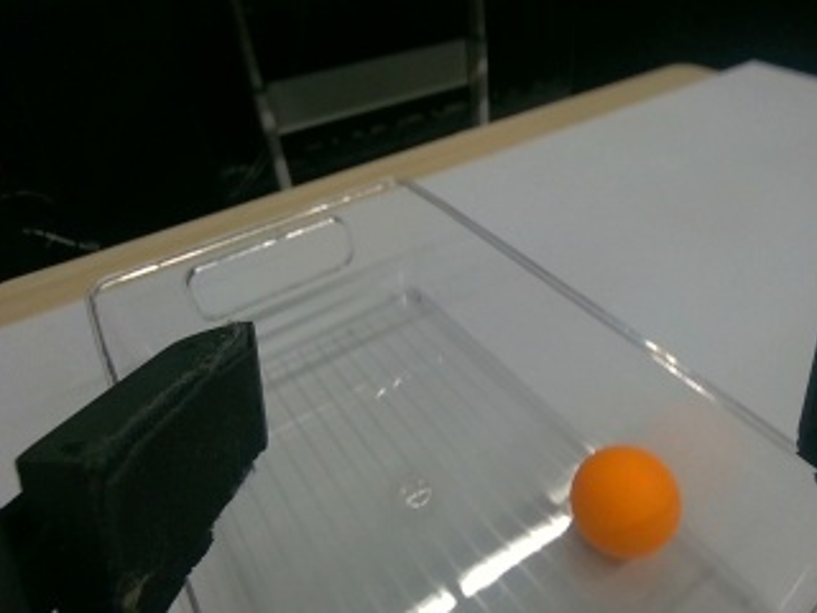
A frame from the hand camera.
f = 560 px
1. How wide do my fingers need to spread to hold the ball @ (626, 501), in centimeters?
roughly 4.0 cm
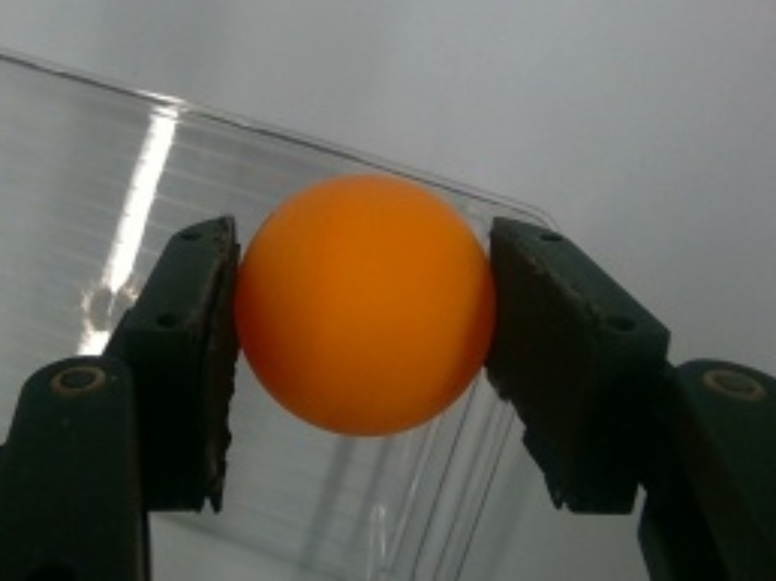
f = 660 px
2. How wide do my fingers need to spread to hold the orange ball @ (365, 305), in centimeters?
roughly 3.3 cm
